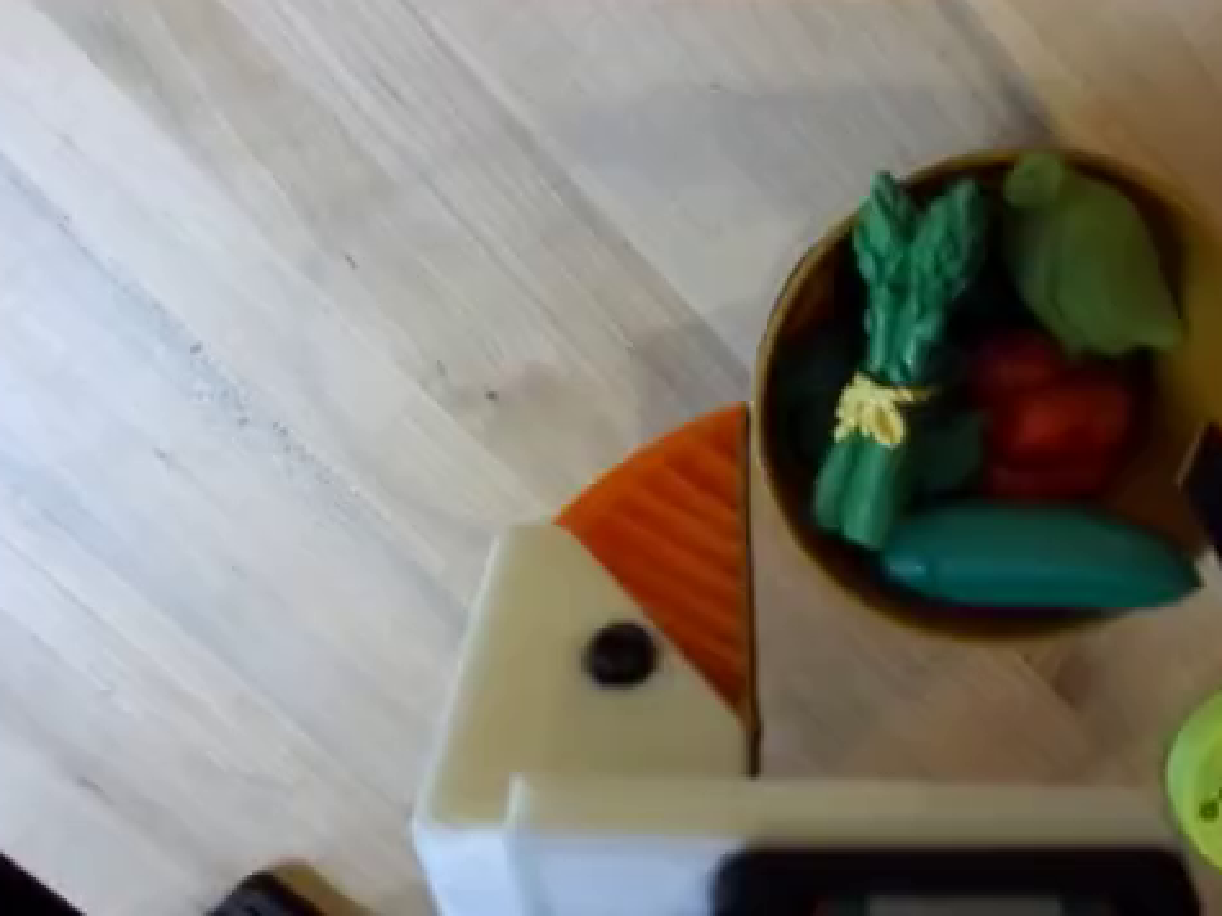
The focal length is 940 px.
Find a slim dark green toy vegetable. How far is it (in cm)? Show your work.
Position in the image: (914, 245)
Endpoints: (830, 528), (930, 203)
Apparent size = sqrt((930 - 830)**2 + (528 - 203)**2) = 340 px
Real size ~ 9.8 cm
Depth = focal length * real size / apparent size = 940 * 9.8 / 340 = 27.1 cm
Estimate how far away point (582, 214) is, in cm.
35.2
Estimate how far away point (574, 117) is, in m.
0.346
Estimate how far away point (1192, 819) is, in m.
0.375
